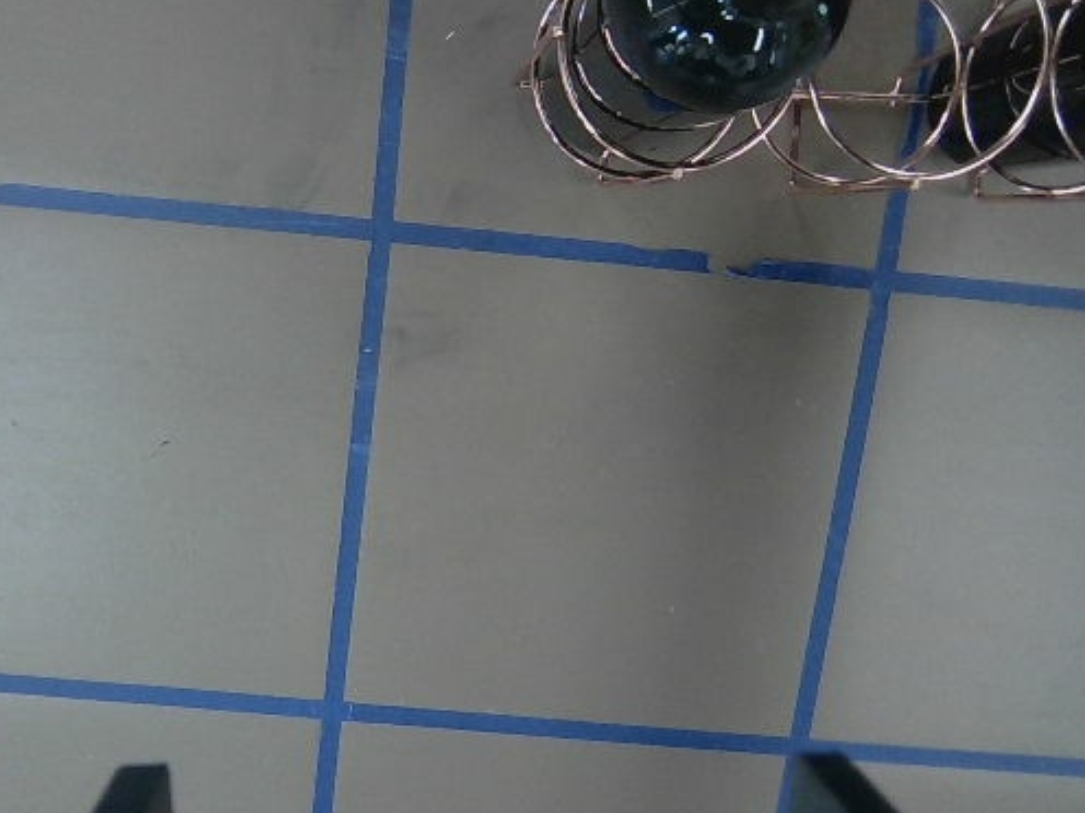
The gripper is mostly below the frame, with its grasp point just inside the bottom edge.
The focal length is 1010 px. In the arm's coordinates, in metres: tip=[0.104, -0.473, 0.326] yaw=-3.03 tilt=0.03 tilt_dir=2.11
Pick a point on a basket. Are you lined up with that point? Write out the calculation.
Basket: pixel (832, 136)
Where the gripper would land: (417, 448)
Gap right in the picture ≈ 0.181 m
Gap up in the picture ≈ 0.140 m
Picture right, in the arm's axes = (cos(yaw), sin(yaw)) = (cos(-3.03), sin(-3.03)) = (-0.994, -0.111)
Picture up, in the arm's axes = (-sin(yaw), cos(yaw)) = (0.111, -0.994)
Move = gap right × picture right + gap up × picture up = 0.181 × (-0.994, -0.111) + 0.140 × (0.111, -0.994) = (-0.164, -0.159) m
Goal = tip + move = (0.104, -0.473) + (-0.164, -0.159) = (-0.060, -0.632) m
Distance to move = √((-0.164)² + (-0.159)²) = 0.228 m
Lined up (within 0.02 m)? 0.228 ≥ 0.02, so no
